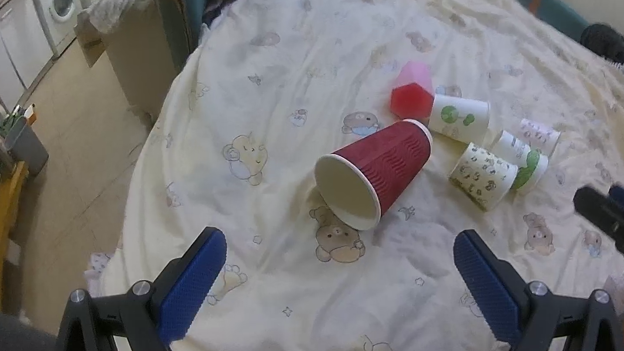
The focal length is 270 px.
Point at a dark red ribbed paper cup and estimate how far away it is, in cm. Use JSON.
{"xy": [378, 171], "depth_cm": 23.5}
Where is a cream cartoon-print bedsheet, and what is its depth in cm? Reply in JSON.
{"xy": [293, 310], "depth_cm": 20.1}
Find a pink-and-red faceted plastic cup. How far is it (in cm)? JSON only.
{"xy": [411, 92], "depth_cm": 35.4}
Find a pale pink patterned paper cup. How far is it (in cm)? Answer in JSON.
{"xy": [540, 134], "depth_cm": 32.7}
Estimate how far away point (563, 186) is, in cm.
33.9
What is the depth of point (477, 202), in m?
0.303
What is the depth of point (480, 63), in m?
0.496
